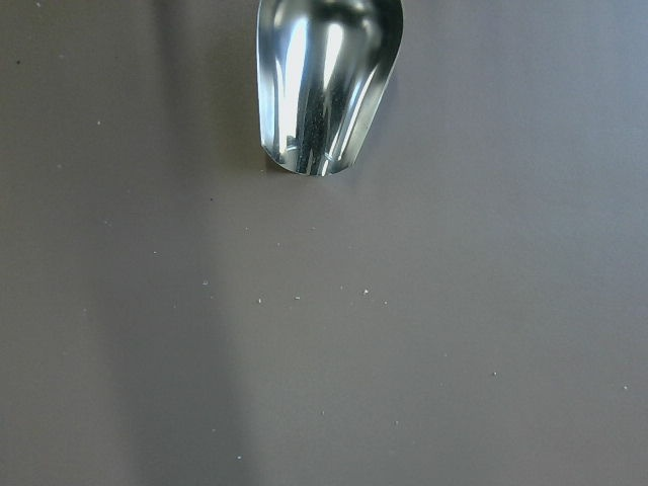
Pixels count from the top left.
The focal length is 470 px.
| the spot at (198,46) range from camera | 0.345 metres |
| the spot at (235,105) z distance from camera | 0.349 metres |
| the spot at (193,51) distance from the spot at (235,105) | 0.050 metres |
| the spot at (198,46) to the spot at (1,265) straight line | 0.218 metres |
